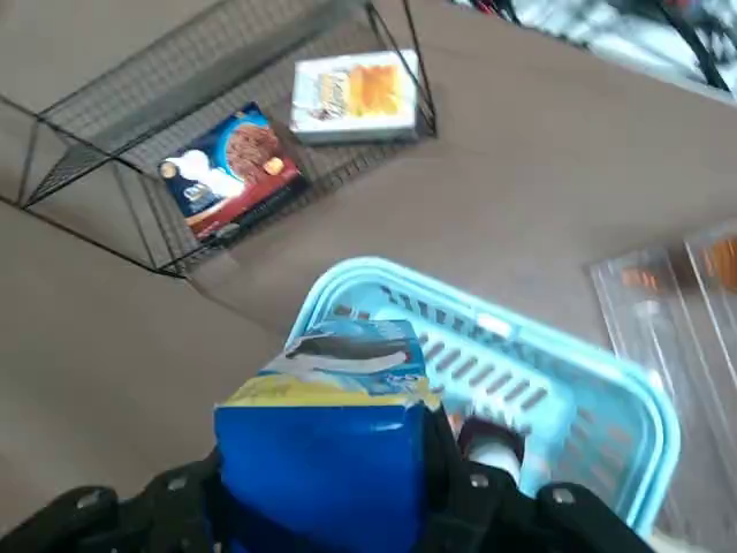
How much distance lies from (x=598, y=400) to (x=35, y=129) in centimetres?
88.2

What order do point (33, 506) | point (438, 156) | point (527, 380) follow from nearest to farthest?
point (527, 380), point (438, 156), point (33, 506)

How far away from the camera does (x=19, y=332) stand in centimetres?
66.1

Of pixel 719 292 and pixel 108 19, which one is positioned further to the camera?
pixel 108 19

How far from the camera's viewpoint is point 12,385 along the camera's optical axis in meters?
0.652

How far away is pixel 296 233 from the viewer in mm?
600

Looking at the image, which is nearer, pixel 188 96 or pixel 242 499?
pixel 242 499

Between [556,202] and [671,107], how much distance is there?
0.177m

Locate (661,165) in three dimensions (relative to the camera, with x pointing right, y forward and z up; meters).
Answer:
(0.346, 0.528, 0.139)

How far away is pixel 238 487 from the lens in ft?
0.365

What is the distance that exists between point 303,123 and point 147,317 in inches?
13.59

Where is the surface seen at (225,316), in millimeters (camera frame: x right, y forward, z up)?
(-200, 605, -48)

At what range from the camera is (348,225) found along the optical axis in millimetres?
589

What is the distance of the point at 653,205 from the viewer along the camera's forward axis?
20.65 inches

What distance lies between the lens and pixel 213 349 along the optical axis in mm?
602

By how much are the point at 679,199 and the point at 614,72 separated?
0.178 meters

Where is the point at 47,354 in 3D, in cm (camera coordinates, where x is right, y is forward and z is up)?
(-47.6, 64.7, -10.7)

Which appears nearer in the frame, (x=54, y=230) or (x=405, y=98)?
(x=405, y=98)

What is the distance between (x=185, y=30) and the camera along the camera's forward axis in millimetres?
671

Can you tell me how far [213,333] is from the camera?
0.605m

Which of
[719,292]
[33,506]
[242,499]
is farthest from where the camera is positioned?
[33,506]

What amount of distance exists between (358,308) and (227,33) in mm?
473

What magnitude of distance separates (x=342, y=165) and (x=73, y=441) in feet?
1.777
